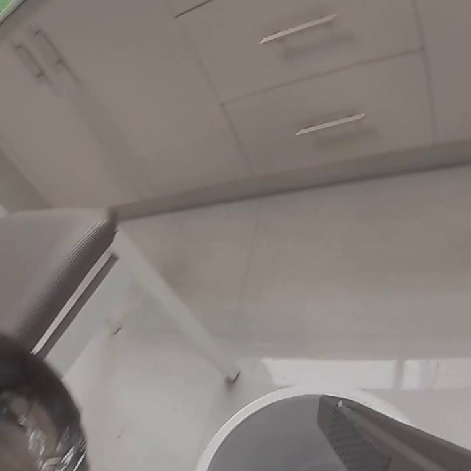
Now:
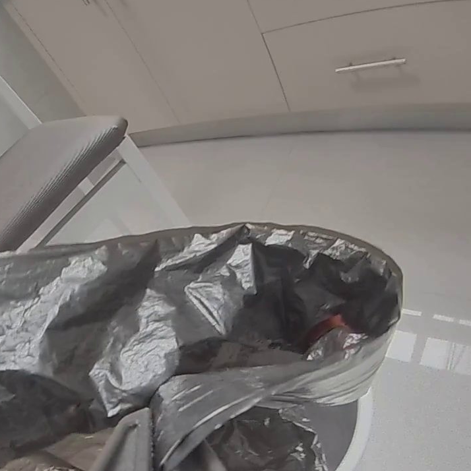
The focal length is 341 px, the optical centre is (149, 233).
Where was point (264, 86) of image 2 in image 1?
[226, 155]
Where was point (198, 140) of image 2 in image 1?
[160, 212]
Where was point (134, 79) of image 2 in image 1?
[92, 158]
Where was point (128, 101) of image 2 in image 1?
[88, 180]
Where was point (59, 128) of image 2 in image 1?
[35, 222]
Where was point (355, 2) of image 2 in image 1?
[311, 66]
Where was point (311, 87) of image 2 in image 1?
[273, 151]
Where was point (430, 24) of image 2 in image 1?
[383, 77]
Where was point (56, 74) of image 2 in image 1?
[9, 157]
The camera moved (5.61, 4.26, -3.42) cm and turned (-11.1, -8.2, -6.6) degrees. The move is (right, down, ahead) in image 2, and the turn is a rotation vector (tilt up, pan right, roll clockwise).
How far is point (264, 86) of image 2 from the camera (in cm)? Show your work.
Match in image 1: (226, 155)
Lens distortion: too large to triangulate
Estimated depth ≈ 80.9 cm
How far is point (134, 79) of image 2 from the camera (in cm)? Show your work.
Match in image 1: (92, 158)
Lens distortion: too large to triangulate
Estimated depth ≈ 102.7 cm
